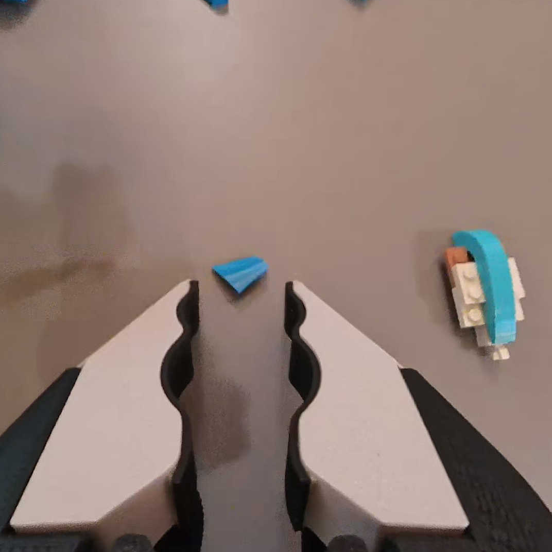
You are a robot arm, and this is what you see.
Input: Can you tell me which is farther away, the surface at <243, 50> or the surface at <440, 382>?
Output: The surface at <243, 50>.
Input: distance camera the surface at <161, 106>
Output: 18.2 centimeters or so.
Input: For this image, determine the depth of the surface at <49, 254>.
Output: It's roughly 15.6 centimeters from the lens.
Input: Please give distance of the surface at <243, 50> from the surface at <278, 349>.
Output: Looks like 13.4 centimeters.
Input: How far does the surface at <290, 264> lie from the point of view of this shot?
Output: Its depth is about 17.0 centimeters.
